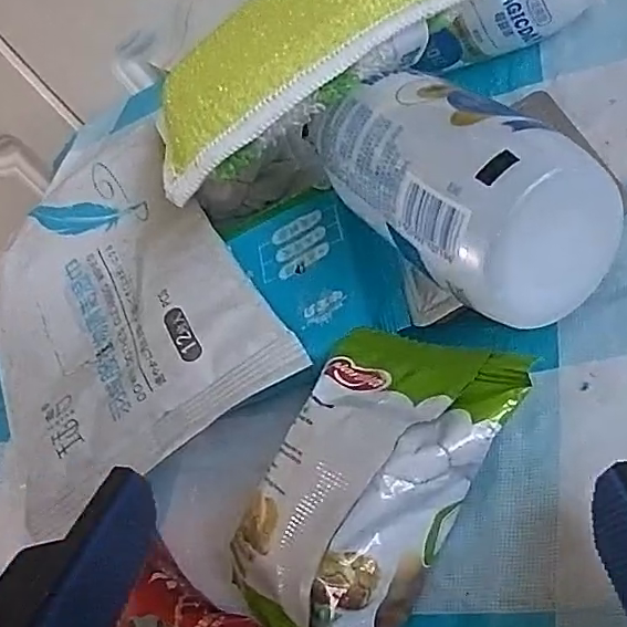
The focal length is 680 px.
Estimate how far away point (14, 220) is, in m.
0.56
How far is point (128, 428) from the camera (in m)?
0.17
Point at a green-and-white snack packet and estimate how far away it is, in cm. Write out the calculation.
Location: (397, 426)
Edge pixels: (283, 446), (450, 528)
Size in the image = √((450 − 283)² + (528 − 446)²) = 186 px
True size ≈ 3.9 cm
Depth = focal length × true size / size in the image = 680 × 3.9 / 186 = 14.3 cm
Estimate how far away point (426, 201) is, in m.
0.13
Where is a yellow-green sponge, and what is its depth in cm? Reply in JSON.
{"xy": [335, 7], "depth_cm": 16.5}
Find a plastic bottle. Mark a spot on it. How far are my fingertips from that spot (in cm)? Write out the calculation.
Where the fingertips would meet: pixel (386, 484), depth ≈ 12.9 cm
Plastic bottle: pixel (477, 191), depth ≈ 12.3 cm
Forward = object depth − fingertip depth = 12.3 − 12.9 = -0.6 cm
Right of the fingertips ≈ 1.7 cm
Down from the fingertips ≈ -5.6 cm
Distance = √(forward² + right² + down²) = √((-0.6)² + 1.7² + (-5.6)²) = 5.9 cm
